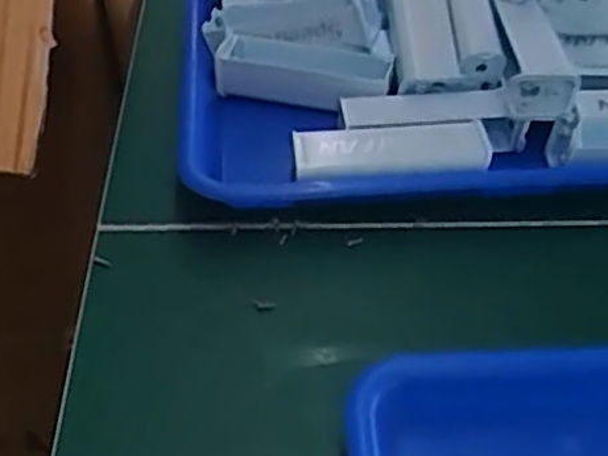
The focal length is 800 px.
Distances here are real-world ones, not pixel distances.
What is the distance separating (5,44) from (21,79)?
0.80 inches

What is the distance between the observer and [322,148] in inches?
16.38

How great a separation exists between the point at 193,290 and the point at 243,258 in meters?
0.03

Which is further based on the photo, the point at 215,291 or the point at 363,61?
the point at 363,61

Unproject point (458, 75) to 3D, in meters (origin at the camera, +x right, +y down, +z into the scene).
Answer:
(0.083, -0.081, 0.437)

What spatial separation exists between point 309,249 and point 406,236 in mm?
52

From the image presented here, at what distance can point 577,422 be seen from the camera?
31.7 centimetres

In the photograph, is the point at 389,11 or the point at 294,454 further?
the point at 389,11

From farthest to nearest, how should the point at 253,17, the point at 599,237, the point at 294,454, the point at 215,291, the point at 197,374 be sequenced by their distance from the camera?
the point at 253,17 → the point at 599,237 → the point at 215,291 → the point at 197,374 → the point at 294,454

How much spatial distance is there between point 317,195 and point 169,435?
14.2 centimetres

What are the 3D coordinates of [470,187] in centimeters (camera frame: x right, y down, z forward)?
(8.4, -2.0, 40.7)

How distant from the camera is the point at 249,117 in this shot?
0.47 meters

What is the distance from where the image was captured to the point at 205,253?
15.82 inches

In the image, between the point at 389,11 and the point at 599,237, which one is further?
the point at 389,11

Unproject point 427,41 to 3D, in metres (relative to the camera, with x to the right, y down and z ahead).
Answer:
(0.074, -0.111, 0.489)

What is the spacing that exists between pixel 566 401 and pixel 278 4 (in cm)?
28.7

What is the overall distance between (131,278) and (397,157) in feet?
0.48

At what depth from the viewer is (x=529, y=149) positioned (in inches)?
17.47

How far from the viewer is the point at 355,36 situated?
463mm

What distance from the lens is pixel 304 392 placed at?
0.33 m

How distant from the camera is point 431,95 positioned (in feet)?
1.45

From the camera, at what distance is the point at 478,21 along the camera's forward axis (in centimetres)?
49.7

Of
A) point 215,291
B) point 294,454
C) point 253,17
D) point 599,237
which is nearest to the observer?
point 294,454
